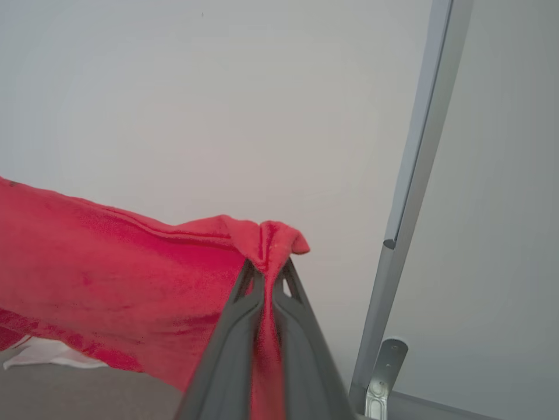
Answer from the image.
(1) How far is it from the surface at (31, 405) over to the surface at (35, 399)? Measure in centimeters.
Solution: approx. 0.7 cm
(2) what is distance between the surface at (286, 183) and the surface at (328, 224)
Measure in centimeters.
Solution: approx. 7.6 cm
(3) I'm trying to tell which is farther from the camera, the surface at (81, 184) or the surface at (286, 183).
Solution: the surface at (81, 184)
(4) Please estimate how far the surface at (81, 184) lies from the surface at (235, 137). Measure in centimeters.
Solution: approx. 26.4 cm
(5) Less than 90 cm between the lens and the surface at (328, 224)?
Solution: yes
